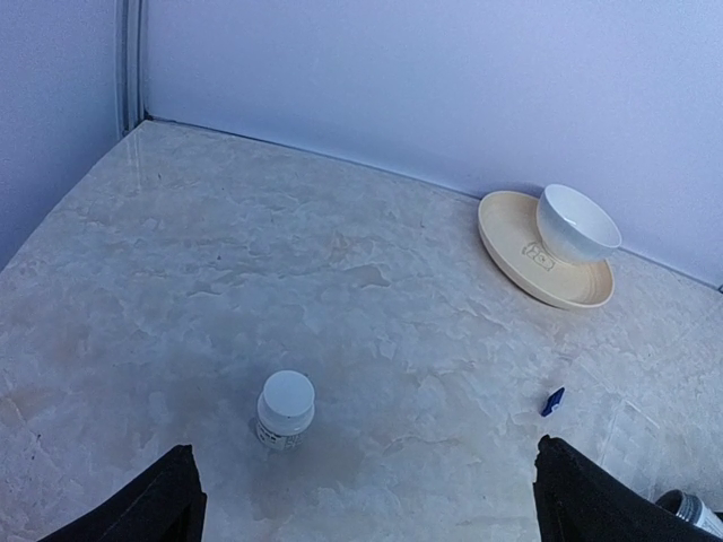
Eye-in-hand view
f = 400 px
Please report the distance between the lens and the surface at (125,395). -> 23.0 cm
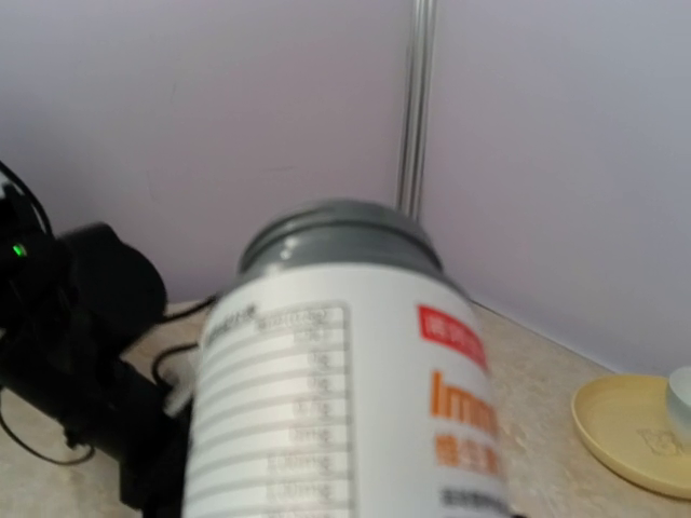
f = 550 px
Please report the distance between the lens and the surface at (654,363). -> 60.8 cm
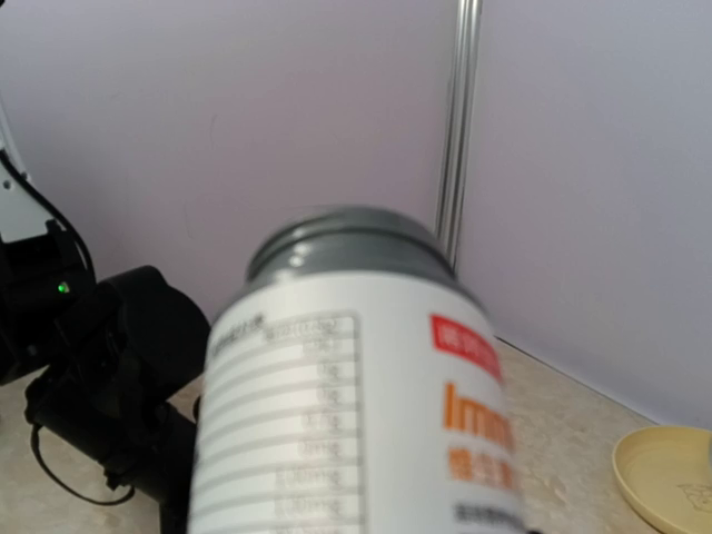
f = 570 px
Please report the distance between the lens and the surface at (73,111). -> 64.8 cm
